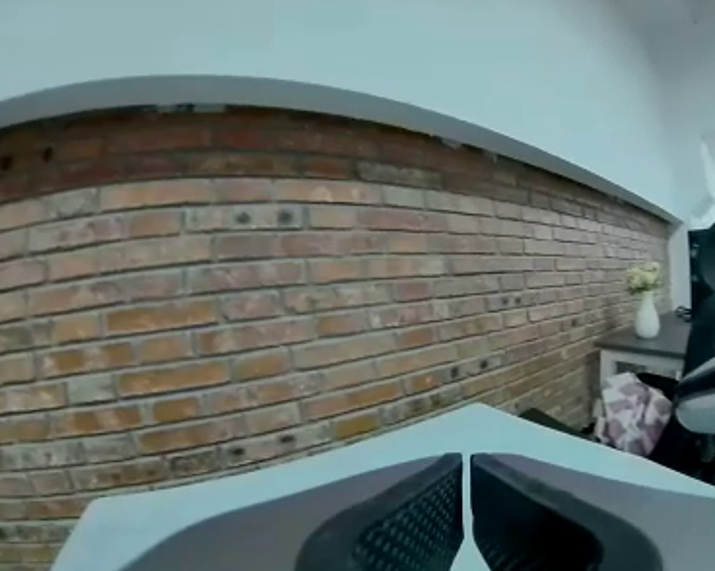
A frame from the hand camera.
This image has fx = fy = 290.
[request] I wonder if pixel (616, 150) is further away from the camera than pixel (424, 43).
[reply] yes
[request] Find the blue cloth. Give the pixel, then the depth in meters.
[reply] I don't see a blue cloth.
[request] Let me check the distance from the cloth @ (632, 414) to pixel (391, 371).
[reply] 0.742m
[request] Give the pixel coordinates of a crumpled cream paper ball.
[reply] I don't see any crumpled cream paper ball in this image.
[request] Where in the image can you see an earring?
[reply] I don't see the earring anywhere in the frame.
